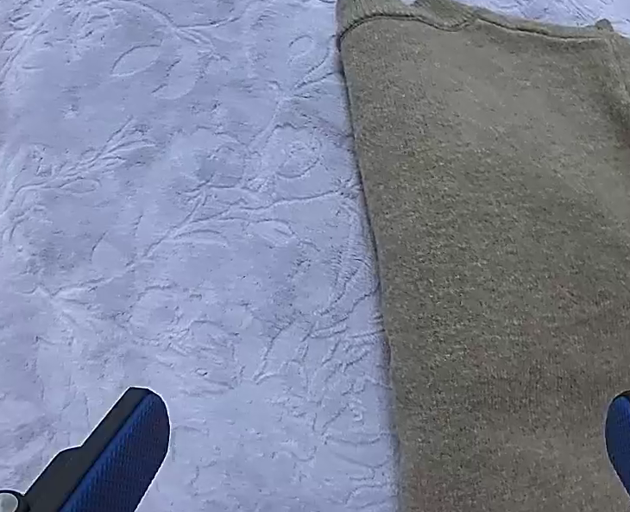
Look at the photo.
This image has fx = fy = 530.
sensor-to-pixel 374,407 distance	23 centimetres
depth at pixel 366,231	25 centimetres
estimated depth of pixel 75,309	25 centimetres
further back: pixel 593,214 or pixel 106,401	pixel 106,401
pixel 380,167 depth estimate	22 centimetres
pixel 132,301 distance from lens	25 centimetres
